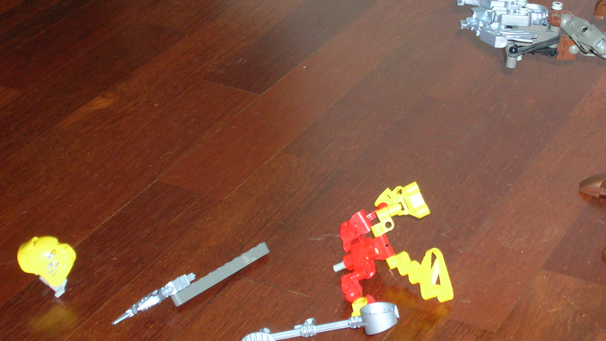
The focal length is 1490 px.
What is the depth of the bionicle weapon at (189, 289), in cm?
102.3
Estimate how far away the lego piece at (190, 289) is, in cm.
102.3
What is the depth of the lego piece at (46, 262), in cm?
102.0
